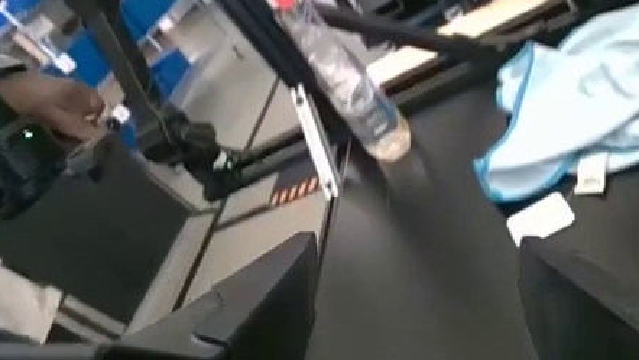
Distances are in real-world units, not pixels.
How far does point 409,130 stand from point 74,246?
7.559 feet

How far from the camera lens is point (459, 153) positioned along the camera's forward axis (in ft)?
1.628

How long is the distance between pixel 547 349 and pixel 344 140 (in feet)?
1.900

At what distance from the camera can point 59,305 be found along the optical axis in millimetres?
2298

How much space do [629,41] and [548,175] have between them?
157 mm

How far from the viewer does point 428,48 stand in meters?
0.556

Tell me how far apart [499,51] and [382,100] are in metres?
0.156

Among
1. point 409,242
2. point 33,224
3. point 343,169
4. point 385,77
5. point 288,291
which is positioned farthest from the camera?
point 33,224

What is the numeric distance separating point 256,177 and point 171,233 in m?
2.291

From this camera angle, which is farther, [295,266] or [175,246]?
[175,246]

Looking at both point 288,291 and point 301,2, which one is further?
point 301,2

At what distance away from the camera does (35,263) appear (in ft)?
7.505

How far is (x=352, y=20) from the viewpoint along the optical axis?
547 mm

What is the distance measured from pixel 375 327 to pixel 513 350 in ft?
0.427

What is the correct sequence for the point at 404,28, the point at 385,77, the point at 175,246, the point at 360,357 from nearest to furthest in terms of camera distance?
the point at 360,357, the point at 404,28, the point at 385,77, the point at 175,246

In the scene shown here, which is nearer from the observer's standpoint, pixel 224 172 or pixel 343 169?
pixel 343 169

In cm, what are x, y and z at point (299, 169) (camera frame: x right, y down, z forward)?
(-2.6, -1.5, 70.5)

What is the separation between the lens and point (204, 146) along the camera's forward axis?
75.8 centimetres

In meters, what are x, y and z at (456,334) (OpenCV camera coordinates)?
(0.107, 0.121, 0.356)

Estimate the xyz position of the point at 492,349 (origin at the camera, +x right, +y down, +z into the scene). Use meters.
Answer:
(0.126, 0.124, 0.329)

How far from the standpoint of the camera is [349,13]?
1.812 feet

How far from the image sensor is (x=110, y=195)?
2.681 metres

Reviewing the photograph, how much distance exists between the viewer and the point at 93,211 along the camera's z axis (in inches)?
101.52
